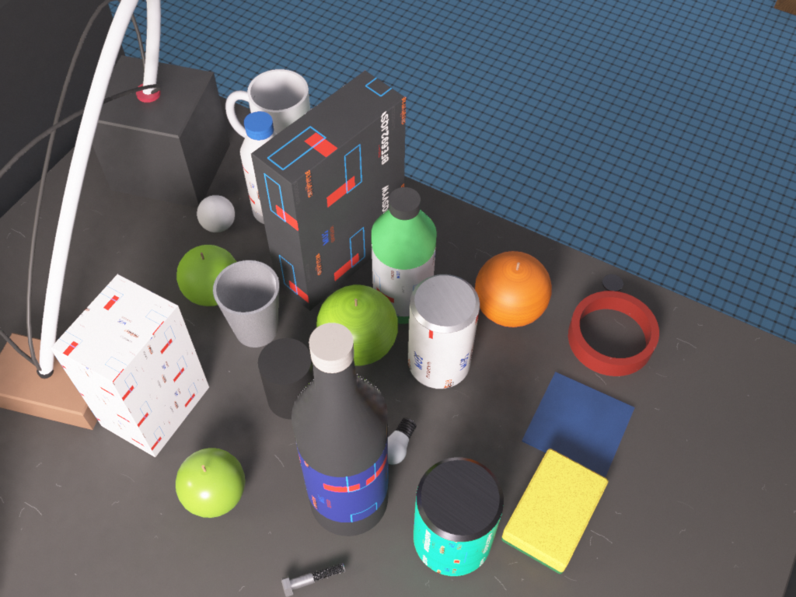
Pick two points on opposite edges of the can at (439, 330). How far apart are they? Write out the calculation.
Real size ≈ 6.4 cm
Edge pixels: (409, 330), (475, 332)
Apparent size = √((475 − 409)² + (332 − 330)²) = 66 px
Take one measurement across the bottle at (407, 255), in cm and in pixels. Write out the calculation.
Real size ≈ 6.2 cm
Edge pixels: (372, 255), (434, 255)
Apparent size = 434 − 372 = 62 px
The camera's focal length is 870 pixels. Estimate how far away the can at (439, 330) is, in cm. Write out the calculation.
Depth = focal length × real size ÷ apparent size = 870 × 6.4 ÷ 66 = 84.4 cm
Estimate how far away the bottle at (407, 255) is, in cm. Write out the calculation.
Depth = focal length × real size ÷ apparent size = 870 × 6.2 ÷ 62 = 87.0 cm
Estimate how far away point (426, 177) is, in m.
2.241
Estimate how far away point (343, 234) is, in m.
0.911
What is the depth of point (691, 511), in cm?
83.9
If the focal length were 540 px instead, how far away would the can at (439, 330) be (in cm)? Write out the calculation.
Depth = focal length × real size ÷ apparent size = 540 × 6.4 ÷ 66 = 52.4 cm
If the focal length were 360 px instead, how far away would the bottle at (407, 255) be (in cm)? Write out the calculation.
Depth = focal length × real size ÷ apparent size = 360 × 6.2 ÷ 62 = 36.0 cm
